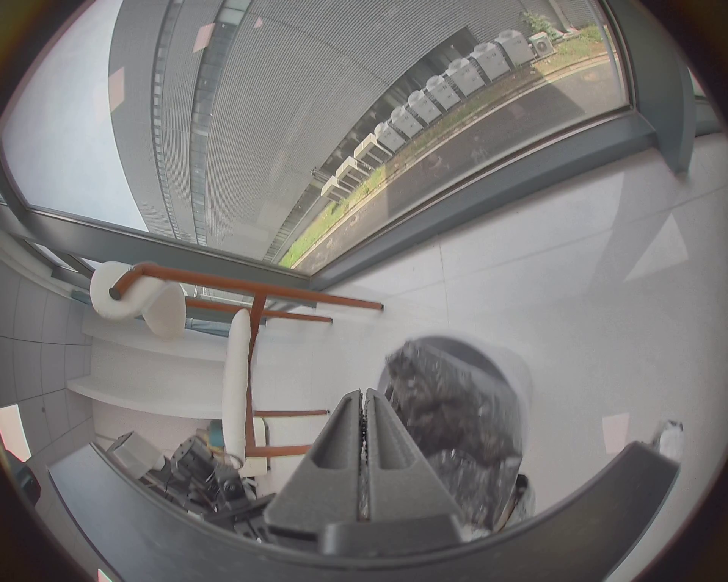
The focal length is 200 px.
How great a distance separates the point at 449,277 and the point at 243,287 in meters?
0.510

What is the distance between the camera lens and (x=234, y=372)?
0.362 meters

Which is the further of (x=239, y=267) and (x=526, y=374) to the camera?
(x=239, y=267)

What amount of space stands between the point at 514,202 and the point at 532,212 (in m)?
0.055

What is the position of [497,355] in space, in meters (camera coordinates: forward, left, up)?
(0.358, -0.290, -0.136)

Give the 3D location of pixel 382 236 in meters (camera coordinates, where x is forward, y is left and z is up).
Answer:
(0.679, -0.072, 0.195)

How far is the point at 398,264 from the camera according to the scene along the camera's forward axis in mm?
654

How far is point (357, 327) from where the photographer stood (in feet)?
2.533

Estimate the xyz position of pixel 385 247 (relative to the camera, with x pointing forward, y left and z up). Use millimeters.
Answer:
(662, -79, 151)

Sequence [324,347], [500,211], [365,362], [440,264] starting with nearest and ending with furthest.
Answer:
[500,211]
[440,264]
[365,362]
[324,347]

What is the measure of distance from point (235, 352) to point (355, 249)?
57.4 centimetres

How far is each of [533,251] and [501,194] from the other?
153 mm

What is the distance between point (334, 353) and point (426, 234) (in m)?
0.635

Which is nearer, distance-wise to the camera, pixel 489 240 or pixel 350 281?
pixel 489 240

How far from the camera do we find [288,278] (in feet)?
3.337

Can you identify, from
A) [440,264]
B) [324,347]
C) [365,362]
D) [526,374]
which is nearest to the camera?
[526,374]

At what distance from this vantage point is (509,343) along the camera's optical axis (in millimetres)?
345

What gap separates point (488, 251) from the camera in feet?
1.373

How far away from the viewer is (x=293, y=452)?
36.6 centimetres

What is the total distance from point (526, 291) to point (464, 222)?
0.804ft

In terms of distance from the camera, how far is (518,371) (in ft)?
1.035

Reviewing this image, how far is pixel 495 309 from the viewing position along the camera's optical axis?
0.383 m

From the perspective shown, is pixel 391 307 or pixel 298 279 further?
pixel 298 279
